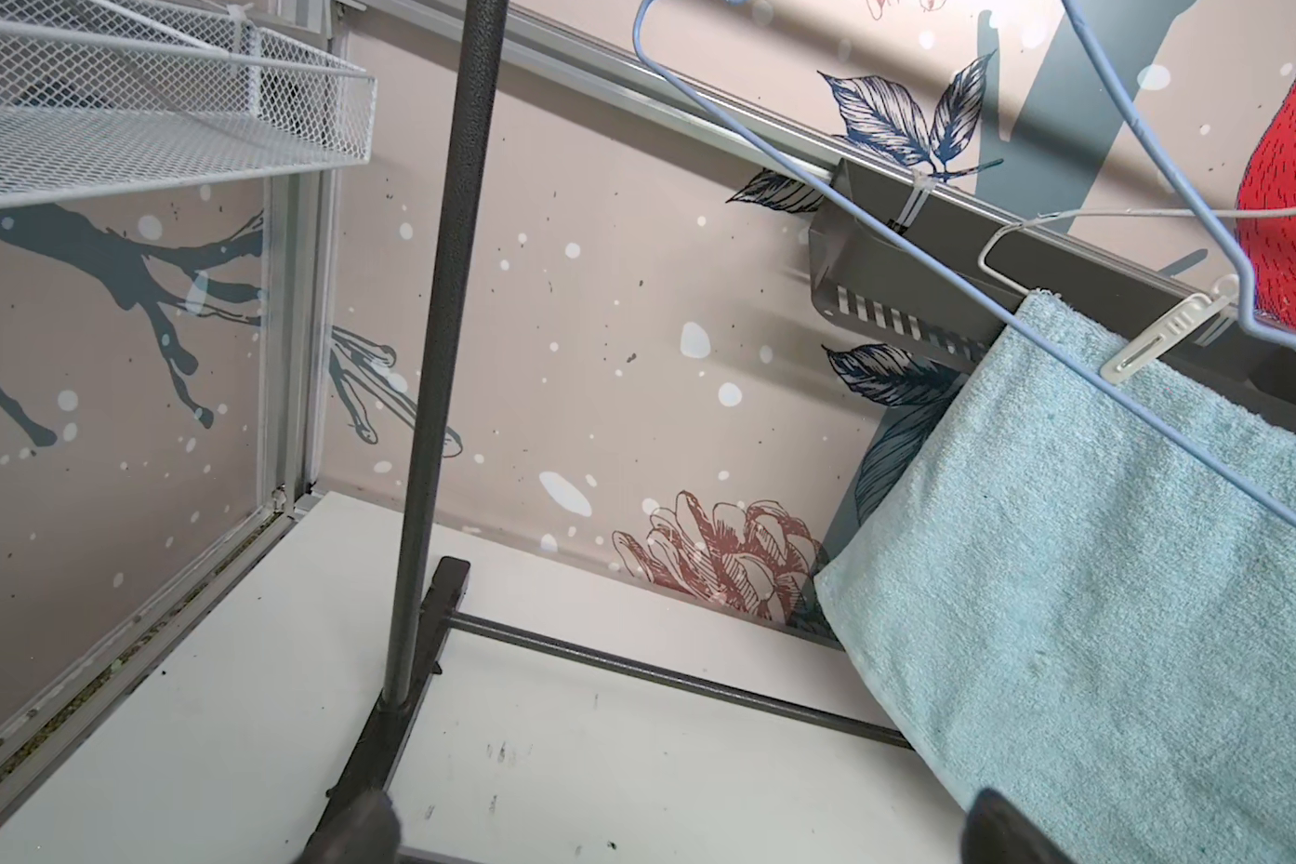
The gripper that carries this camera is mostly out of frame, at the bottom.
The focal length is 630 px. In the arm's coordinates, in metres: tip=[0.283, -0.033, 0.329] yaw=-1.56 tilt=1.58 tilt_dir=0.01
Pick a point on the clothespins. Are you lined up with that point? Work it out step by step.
Clothespins: at (1163, 338)
Spot straight below the gripper: below the picture
Error right in the picture ≈ 0.252 m
Error up in the picture ≈ 0.269 m
Picture right, in the arm's axes = (cos(yaw), sin(yaw)) = (cos(-1.56), sin(-1.56)) = (0.011, -1.000)
Picture up, in the arm's axes = (-sin(yaw), cos(yaw)) = (1.000, 0.011)
Move = error right × picture right + error up × picture up = 0.252 × (0.011, -1.000) + 0.269 × (1.000, 0.011) = (0.272, -0.249) m
New position = tip + move = (0.283, -0.033) + (0.272, -0.249) = (0.555, -0.282) m
Length of the move = √(0.272² + (-0.249)²) = 0.369 m
Lined up (within 0.02 m)? 0.369 ≥ 0.02, so no
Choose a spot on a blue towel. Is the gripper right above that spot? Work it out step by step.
Blue towel: at (1185, 642)
Spot straight below the gripper: below the picture
Error right in the picture ≈ 0.344 m
Error up in the picture ≈ 0.228 m
Picture right, in the arm's axes = (cos(yaw), sin(yaw)) = (cos(-1.56), sin(-1.56)) = (0.011, -1.000)
Picture up, in the arm's axes = (-sin(yaw), cos(yaw)) = (1.000, 0.011)
Move = error right × picture right + error up × picture up = 0.344 × (0.011, -1.000) + 0.228 × (1.000, 0.011) = (0.232, -0.341) m
New position = tip + move = (0.283, -0.033) + (0.232, -0.341) = (0.515, -0.374) m
Length of the move = √(0.232² + (-0.341)²) = 0.412 m
Lined up (within 0.02 m)? 0.412 ≥ 0.02, so no
